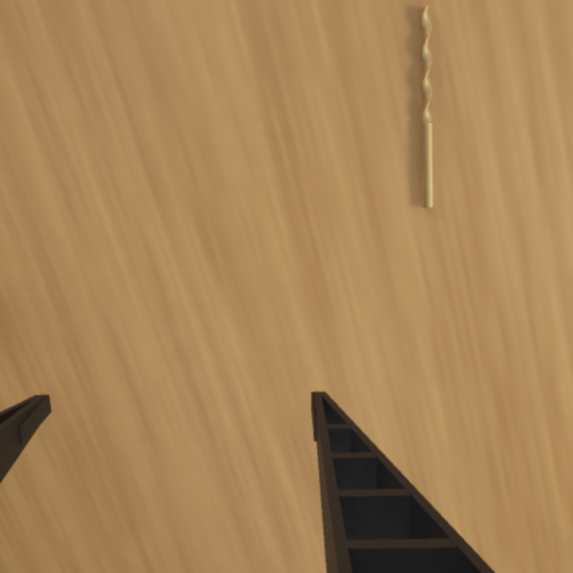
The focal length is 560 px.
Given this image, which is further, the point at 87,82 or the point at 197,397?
the point at 197,397

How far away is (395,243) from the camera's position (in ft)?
0.65

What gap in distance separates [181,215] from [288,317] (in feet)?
0.17

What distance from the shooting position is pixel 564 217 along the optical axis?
196 millimetres

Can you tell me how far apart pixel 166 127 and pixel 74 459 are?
13.2 cm

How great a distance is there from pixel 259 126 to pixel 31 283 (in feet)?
0.32

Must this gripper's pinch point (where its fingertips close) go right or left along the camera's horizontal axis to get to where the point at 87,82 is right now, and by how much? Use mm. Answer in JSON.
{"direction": "left", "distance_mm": 37}

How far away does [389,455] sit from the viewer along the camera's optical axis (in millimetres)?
220

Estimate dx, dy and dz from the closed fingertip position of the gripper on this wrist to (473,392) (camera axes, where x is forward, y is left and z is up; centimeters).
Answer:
(6.4, -9.8, -1.0)

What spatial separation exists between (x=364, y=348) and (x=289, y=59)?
103mm

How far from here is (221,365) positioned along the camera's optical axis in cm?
21.0

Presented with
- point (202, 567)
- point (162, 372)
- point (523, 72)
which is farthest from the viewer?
point (202, 567)

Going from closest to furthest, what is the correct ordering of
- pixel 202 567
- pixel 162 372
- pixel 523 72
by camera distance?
1. pixel 523 72
2. pixel 162 372
3. pixel 202 567

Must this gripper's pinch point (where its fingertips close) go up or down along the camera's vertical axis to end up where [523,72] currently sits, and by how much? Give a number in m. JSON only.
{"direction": "up", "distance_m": 0.100}

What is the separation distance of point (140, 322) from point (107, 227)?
3.6 cm

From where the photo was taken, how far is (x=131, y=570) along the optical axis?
23.5 cm

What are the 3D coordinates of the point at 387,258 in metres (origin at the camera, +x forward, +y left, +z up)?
(0.200, -0.036, 0.010)

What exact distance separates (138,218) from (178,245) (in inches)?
0.64

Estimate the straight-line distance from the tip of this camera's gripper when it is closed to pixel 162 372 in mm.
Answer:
66

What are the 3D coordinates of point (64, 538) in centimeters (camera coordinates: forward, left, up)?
(23.1, 9.0, -10.3)

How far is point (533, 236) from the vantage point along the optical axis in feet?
0.65

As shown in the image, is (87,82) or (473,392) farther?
(473,392)

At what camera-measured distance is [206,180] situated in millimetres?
193

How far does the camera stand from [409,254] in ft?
0.65

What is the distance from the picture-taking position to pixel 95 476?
22.3 cm

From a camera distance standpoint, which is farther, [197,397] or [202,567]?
[202,567]

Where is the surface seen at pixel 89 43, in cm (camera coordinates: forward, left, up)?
(18.2, 6.3, 7.8)
